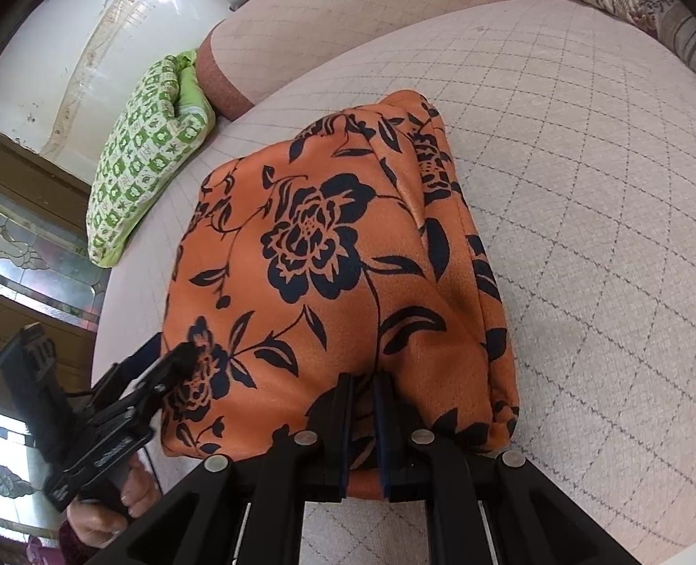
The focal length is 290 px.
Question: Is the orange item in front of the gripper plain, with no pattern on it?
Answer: No, it has a dark floral pattern.

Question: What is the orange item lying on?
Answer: A pale quilted surface

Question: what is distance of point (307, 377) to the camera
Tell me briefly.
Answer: The camera is separated from point (307, 377) by 12.3 centimetres.

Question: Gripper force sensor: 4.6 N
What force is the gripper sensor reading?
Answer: The gripper force sensor reads 4.6 N.

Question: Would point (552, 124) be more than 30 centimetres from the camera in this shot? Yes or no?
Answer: no

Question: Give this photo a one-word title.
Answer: Fabric

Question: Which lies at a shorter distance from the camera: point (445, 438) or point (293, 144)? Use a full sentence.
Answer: From the camera's viewpoint, the closer of point (445, 438) and point (293, 144) is point (445, 438).

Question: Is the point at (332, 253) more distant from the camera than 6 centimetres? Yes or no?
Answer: yes

